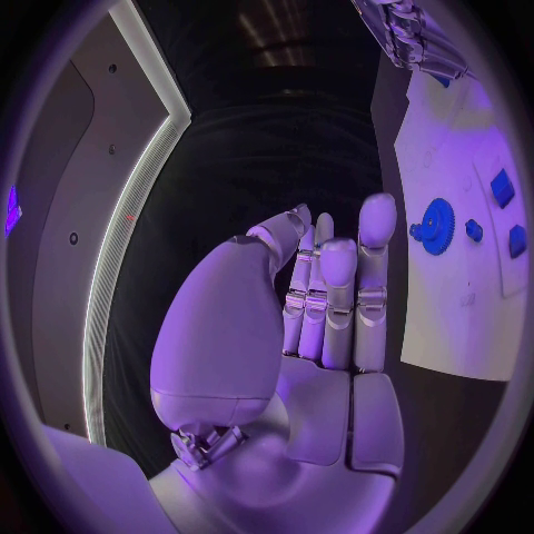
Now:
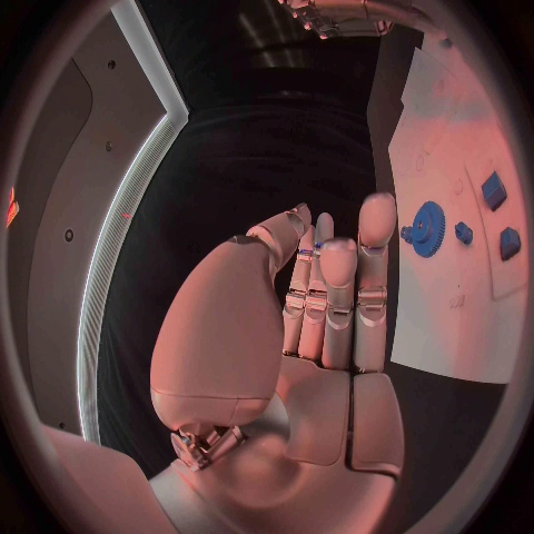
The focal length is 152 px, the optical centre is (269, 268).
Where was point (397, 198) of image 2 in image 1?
[405, 195]
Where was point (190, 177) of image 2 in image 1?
[194, 178]
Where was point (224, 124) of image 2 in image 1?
[226, 124]
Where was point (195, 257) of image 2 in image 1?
[199, 258]
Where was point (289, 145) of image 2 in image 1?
[293, 143]
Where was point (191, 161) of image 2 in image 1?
[194, 162]
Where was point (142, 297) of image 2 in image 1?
[147, 299]
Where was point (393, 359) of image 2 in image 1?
[403, 359]
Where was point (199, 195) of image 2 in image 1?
[203, 195]
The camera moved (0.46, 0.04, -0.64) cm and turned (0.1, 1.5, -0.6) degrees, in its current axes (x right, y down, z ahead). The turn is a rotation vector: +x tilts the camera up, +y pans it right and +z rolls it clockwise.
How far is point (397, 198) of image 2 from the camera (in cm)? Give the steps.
Match in image 1: (405, 195)
Lens distortion: too large to triangulate
Depth by eye ≈ 22.7 cm
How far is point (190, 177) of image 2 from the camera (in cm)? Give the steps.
Match in image 1: (194, 178)
Lens distortion: too large to triangulate
Depth by eye ≈ 92.2 cm
